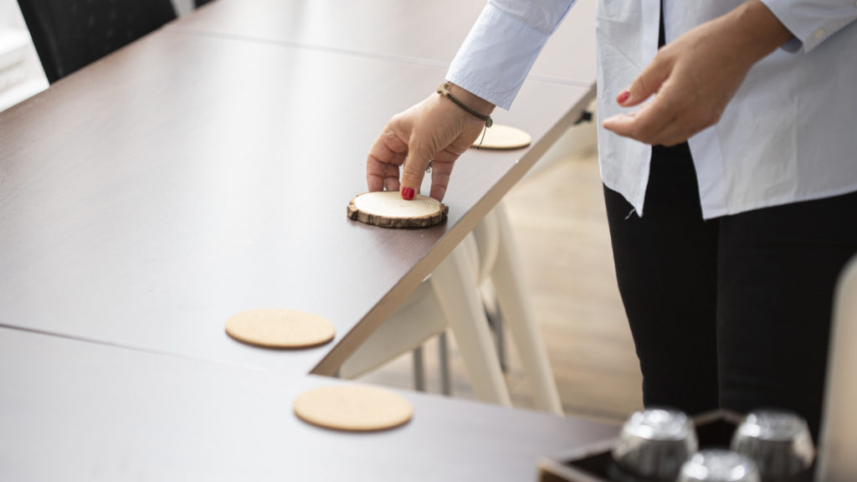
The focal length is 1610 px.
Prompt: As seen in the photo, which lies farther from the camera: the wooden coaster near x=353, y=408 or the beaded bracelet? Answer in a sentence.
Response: It would be the beaded bracelet.

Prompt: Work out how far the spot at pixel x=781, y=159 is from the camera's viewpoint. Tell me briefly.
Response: Estimated at 4.6 ft.

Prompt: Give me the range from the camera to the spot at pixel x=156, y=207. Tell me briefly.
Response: Maybe 5.3 ft.

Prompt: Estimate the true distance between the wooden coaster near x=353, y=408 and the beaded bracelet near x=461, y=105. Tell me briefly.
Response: Just about 1.5 ft.

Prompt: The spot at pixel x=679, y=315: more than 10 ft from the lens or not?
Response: no

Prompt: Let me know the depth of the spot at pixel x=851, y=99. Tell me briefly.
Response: Somewhere near 4.6 ft.

